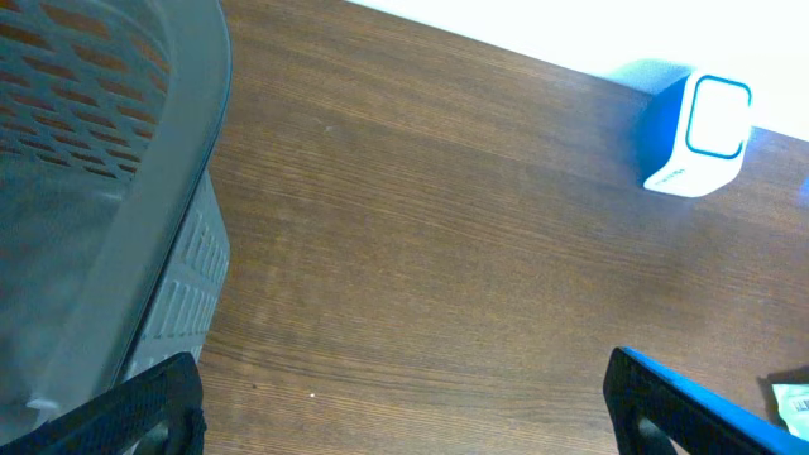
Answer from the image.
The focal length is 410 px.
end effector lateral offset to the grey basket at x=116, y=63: 0.146 m to the left.
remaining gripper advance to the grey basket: 0.149 m.
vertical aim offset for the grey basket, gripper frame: 0.057 m up.
